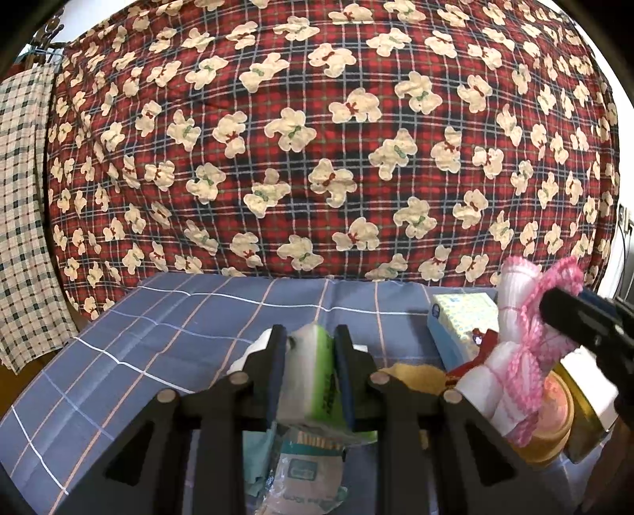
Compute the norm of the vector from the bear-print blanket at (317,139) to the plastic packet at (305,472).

37.2 centimetres

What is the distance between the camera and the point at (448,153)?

30.3 centimetres

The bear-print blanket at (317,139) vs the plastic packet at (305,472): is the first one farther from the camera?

Yes

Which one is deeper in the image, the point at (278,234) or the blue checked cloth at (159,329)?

The point at (278,234)

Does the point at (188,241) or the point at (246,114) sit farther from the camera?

The point at (188,241)

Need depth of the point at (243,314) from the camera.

33.3 centimetres

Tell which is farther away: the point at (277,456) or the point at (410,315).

The point at (410,315)

